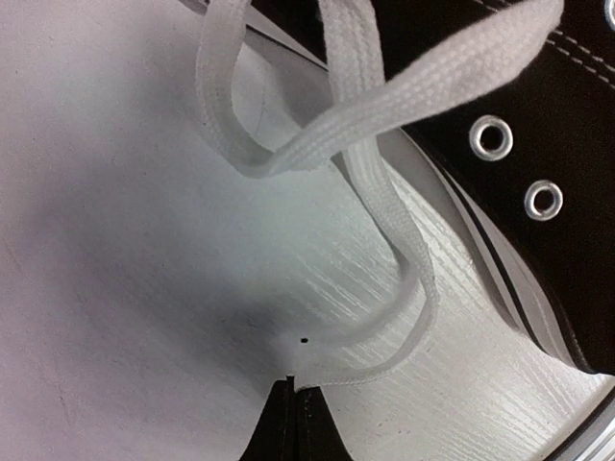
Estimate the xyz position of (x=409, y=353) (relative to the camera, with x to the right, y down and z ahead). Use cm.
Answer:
(3.6, 4.2, 9.7)

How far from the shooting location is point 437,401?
10.1cm

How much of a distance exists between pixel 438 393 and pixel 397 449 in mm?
32

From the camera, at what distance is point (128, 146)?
0.087 meters

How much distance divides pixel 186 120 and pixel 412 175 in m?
0.066

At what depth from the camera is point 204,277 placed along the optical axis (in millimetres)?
94

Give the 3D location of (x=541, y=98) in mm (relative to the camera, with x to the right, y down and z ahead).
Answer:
(43, -22, 44)

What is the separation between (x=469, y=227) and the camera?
8.6 cm

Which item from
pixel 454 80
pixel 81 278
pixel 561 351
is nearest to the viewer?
pixel 454 80

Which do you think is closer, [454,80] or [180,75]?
[454,80]

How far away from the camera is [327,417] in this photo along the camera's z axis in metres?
0.070

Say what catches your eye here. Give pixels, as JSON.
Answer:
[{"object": "white lace", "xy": [423, 82]}]

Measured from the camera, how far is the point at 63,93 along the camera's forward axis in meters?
0.084

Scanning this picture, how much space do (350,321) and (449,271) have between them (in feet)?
0.112

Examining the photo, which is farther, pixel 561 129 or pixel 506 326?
pixel 506 326

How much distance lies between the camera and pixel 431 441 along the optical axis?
105 millimetres

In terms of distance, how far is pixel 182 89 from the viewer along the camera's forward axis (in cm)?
8.4
